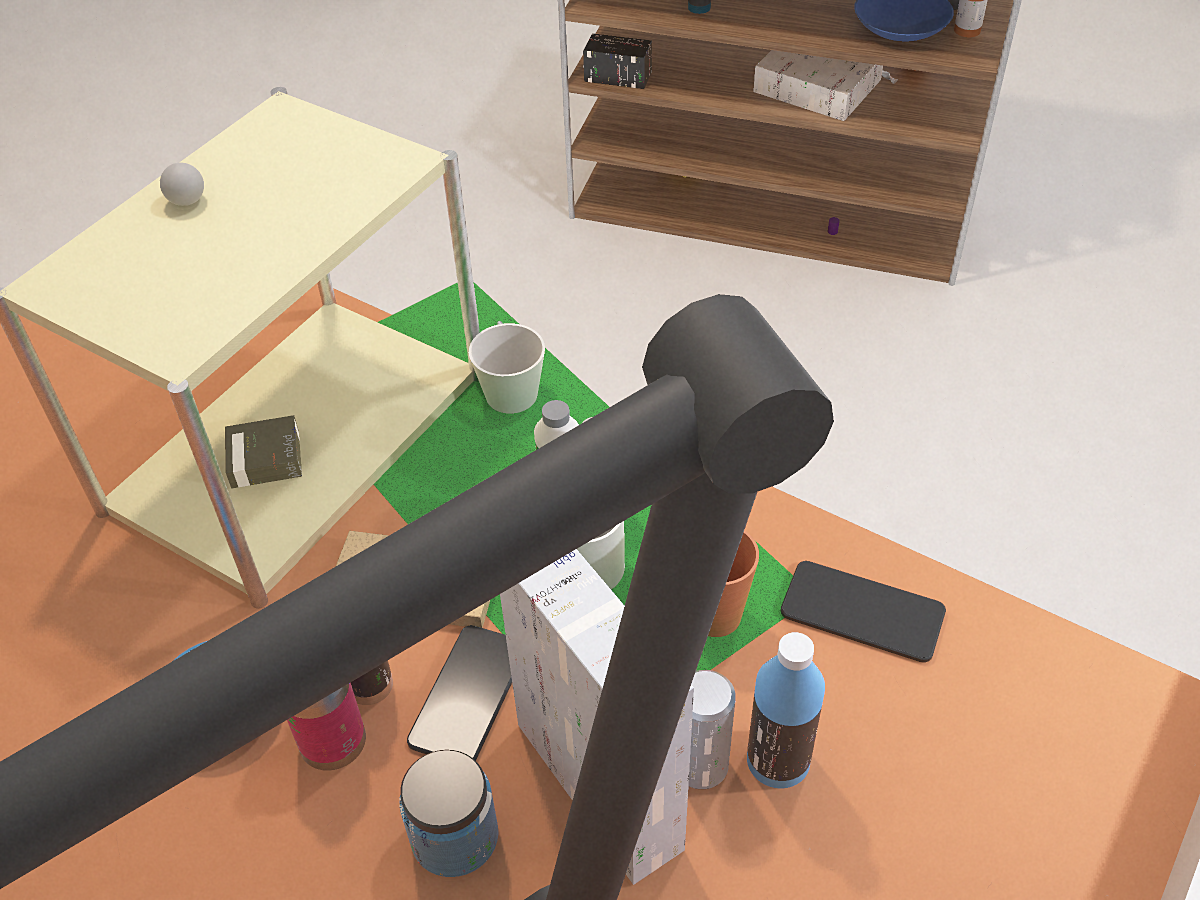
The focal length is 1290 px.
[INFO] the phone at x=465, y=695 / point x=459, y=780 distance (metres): 0.17
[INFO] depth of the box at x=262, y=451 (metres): 1.47
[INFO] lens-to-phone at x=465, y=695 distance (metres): 1.29
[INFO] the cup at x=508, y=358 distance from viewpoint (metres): 1.59
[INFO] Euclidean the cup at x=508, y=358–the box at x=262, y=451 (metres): 0.32
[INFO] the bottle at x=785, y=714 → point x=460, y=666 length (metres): 0.36
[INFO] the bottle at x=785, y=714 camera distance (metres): 1.13
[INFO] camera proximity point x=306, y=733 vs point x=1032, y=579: point x=306, y=733
